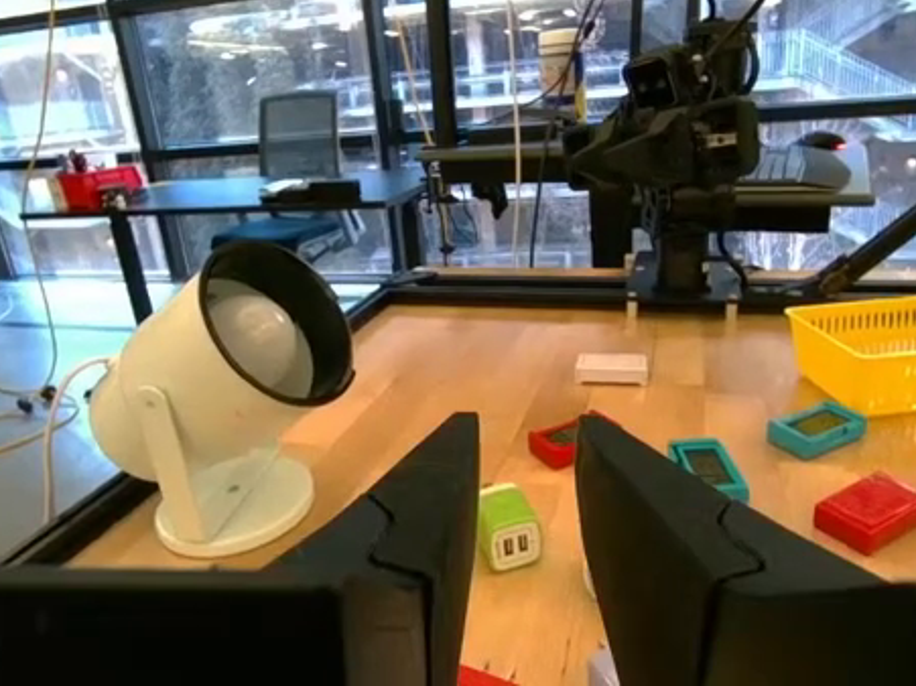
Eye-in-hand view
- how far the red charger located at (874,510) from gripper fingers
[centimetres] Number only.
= 35.6
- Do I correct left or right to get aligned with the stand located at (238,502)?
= left
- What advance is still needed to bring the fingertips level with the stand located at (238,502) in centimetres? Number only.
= 27.5
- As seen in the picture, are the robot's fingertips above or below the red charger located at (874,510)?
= above
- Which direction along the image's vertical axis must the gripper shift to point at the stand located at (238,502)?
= down
